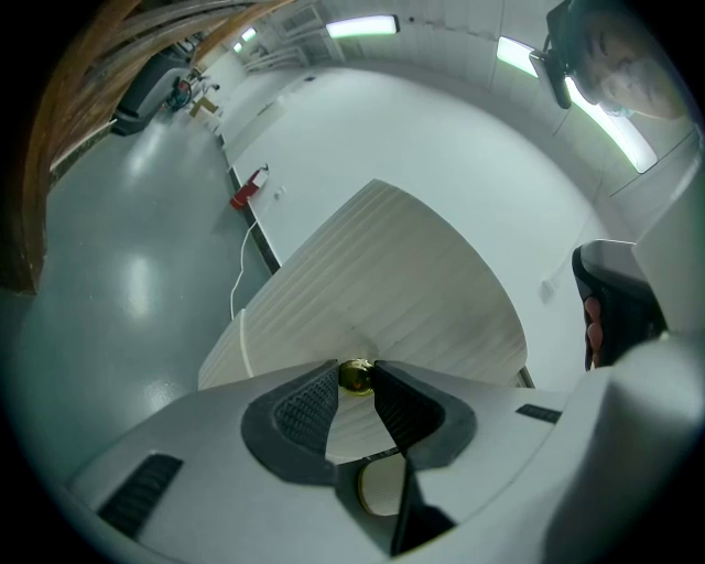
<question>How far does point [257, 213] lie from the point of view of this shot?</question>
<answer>Judging by eye, point [257, 213] is 48.4 in from the camera.</answer>
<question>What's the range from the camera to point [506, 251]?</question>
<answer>Along the camera's viewing axis, point [506, 251] is 27.5 in out.</answer>
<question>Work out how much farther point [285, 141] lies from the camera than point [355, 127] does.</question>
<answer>Point [285, 141] sits deeper in the scene than point [355, 127], by 8.4 in.</answer>
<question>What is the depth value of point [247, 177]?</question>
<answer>Point [247, 177] has a depth from the camera of 53.7 in.</answer>
